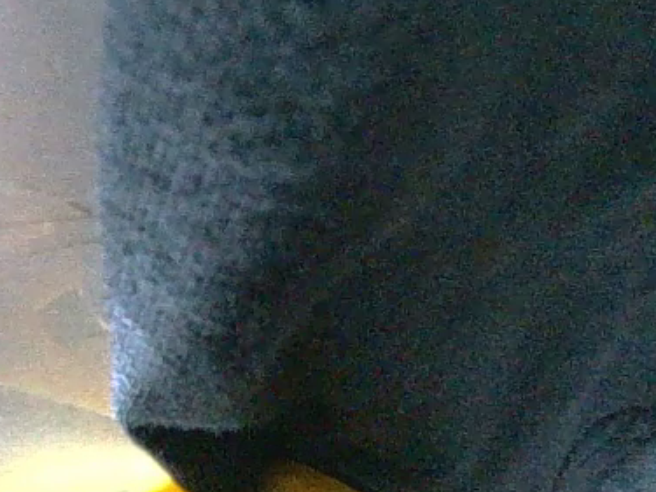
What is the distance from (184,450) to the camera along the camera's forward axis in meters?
0.076

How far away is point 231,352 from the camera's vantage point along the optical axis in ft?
0.233

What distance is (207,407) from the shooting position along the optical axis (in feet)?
0.246

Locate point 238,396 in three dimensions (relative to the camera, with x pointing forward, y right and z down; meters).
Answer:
(0.076, -0.010, 0.017)

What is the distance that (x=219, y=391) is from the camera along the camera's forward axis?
0.074 meters

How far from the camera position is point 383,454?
0.111 meters

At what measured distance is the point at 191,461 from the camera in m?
0.077

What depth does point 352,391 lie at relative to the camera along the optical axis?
9.5 cm

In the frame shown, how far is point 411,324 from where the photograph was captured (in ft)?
0.307

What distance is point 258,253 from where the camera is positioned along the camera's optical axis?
6.5cm
